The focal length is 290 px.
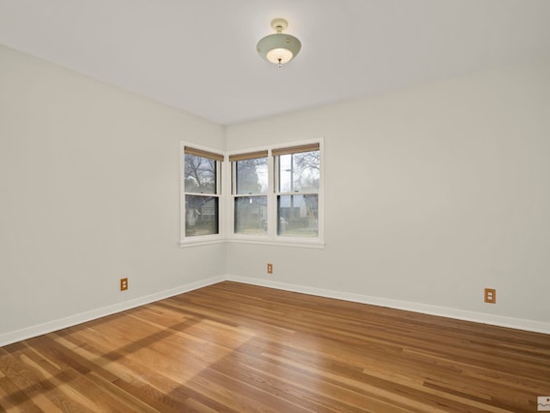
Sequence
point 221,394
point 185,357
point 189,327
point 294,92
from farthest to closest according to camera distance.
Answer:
point 294,92 > point 189,327 > point 185,357 > point 221,394

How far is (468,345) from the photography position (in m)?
2.36

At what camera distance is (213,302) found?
3639 millimetres

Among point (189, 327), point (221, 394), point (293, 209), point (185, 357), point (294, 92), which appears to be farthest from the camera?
point (293, 209)

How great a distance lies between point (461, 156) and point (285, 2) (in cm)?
226

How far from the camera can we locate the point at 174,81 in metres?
3.20

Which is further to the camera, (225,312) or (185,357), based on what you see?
(225,312)

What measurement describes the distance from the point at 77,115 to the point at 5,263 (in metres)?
1.50

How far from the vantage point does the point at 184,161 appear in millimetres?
4168

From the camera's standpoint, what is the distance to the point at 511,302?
8.84ft

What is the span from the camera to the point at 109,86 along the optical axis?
328 cm

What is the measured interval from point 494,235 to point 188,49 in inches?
132

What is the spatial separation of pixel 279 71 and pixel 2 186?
2.65m

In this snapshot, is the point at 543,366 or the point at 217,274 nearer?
the point at 543,366

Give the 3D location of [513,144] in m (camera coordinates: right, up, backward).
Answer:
(2.27, 0.59, -2.69)

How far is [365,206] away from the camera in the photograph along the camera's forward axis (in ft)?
11.6

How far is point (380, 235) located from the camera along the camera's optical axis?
3.43 metres

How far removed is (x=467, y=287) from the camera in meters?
2.91

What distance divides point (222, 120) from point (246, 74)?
5.13 feet

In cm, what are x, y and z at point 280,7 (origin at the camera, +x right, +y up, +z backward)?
(4, 138, -203)

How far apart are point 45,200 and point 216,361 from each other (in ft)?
7.05

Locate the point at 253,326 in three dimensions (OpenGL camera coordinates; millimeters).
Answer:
(-203, -1174, -2873)

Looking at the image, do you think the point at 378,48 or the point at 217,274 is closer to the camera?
the point at 378,48
